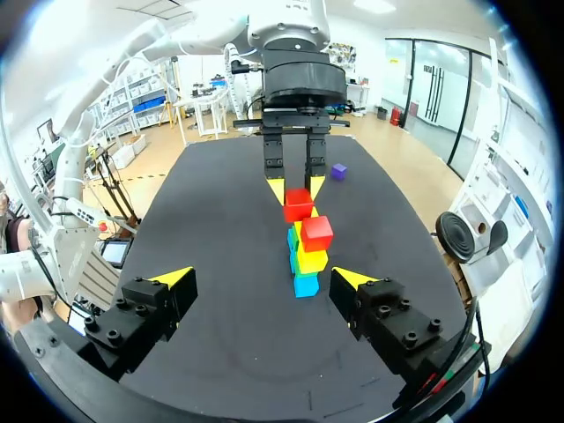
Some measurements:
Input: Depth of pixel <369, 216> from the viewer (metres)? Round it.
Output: 0.37 metres
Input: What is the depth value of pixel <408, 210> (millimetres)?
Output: 378 millimetres
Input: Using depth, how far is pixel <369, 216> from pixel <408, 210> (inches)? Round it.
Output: 5 inches
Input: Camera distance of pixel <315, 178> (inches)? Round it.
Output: 9 inches
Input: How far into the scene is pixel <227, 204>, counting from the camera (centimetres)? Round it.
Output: 41 centimetres
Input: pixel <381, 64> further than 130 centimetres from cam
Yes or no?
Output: Yes
